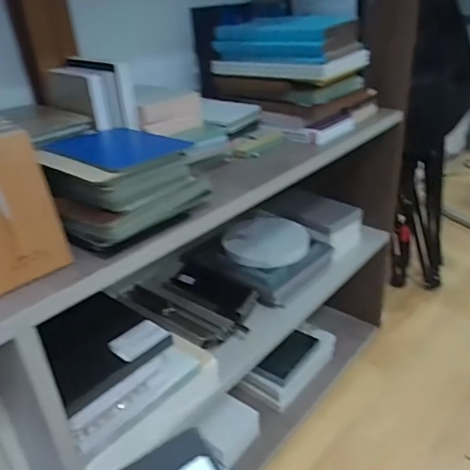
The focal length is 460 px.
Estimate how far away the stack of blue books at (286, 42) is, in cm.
74.8
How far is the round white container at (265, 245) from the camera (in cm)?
82.7
